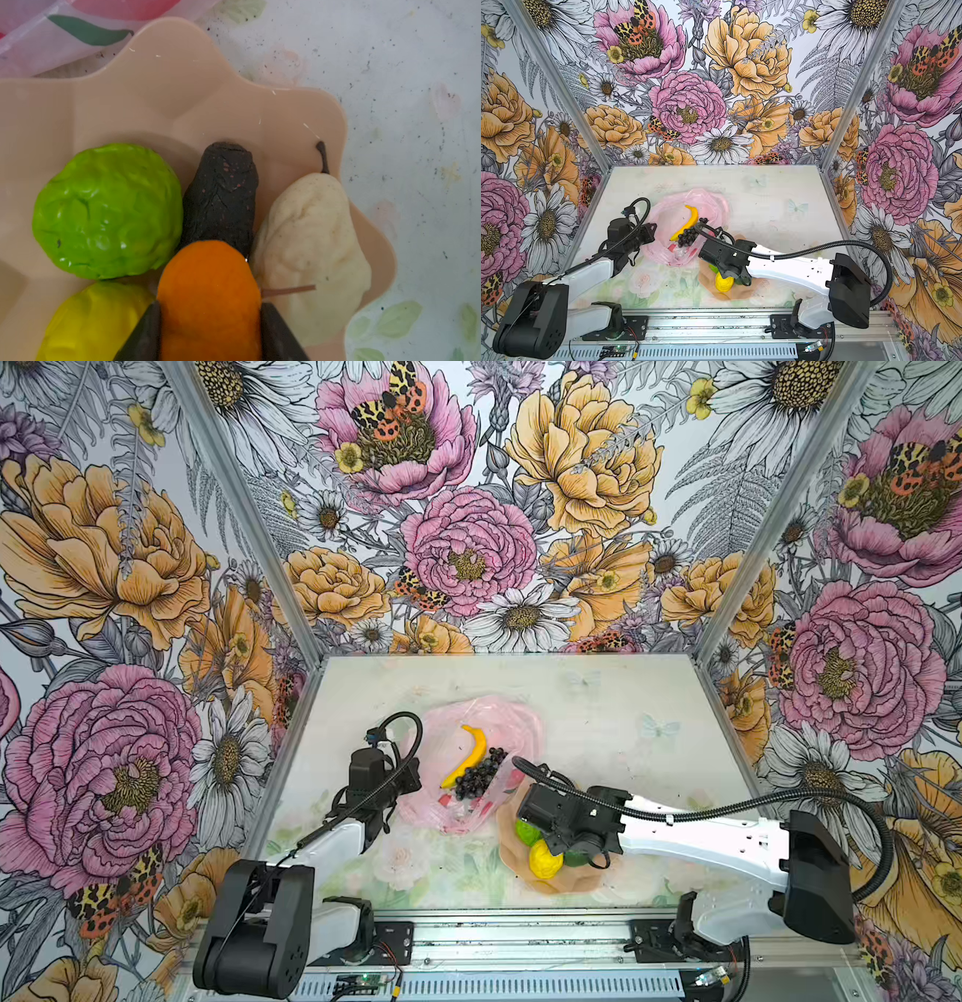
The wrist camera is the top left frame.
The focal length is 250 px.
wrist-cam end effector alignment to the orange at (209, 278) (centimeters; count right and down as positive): 0, -2
